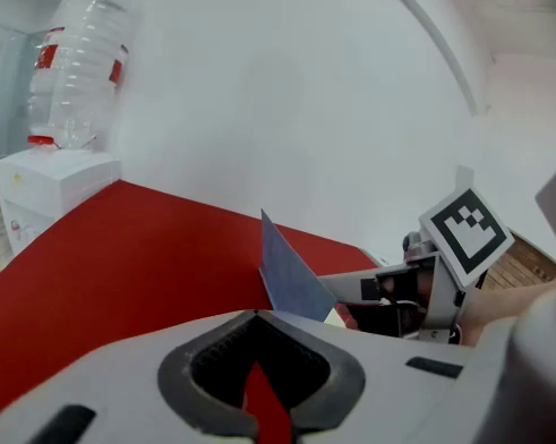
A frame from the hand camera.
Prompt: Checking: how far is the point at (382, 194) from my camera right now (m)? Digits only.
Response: 0.840

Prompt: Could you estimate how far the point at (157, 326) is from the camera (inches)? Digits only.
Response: 6.5

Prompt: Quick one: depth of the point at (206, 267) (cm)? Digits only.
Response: 31.0

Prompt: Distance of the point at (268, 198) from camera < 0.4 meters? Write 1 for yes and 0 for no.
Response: 0

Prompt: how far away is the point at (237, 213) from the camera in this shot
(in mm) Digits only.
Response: 634

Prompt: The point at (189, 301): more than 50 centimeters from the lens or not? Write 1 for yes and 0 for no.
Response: 0

